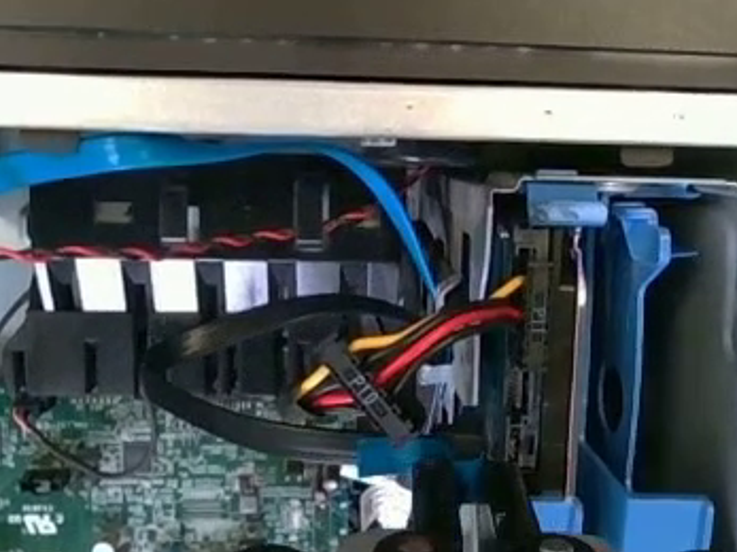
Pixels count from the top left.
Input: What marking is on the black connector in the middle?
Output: It has the letters "P10" printed on it in a light colour.
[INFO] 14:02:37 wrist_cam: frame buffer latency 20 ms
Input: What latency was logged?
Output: The logged frame buffer latency was 20 ms.
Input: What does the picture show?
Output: It shows the inside of a computer, with cables, a green circuit board and blue plastic parts.
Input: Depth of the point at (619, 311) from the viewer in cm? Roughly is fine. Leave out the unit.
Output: 23
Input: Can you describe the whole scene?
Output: The view is into an open computer case, with a green circuit board at the lower left and blue plastic drive holders on the right. A flat blue cable runs along the top, and yellow, red and black wires lead to connectors near the centre. Dark gripper parts are visible at the bottom edge.
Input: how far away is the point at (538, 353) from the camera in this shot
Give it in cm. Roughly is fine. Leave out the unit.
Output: 19
